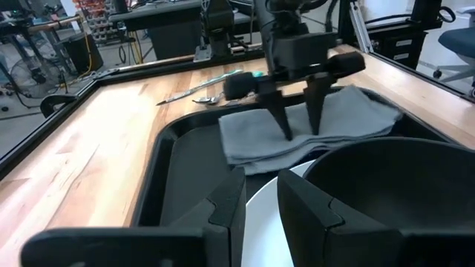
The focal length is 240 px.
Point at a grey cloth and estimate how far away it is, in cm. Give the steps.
Position in the image: (358, 119)
Edge pixels: (224, 149), (396, 108)
Apparent span = √((396 − 224)² + (149 − 108)²) = 177 px
Real span ≈ 26.3 cm
Depth = focal length × real span / apparent span = 240 × 26.3 / 177 = 35.7 cm
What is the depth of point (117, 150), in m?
0.401
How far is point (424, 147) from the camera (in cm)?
18.7
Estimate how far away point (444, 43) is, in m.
1.856
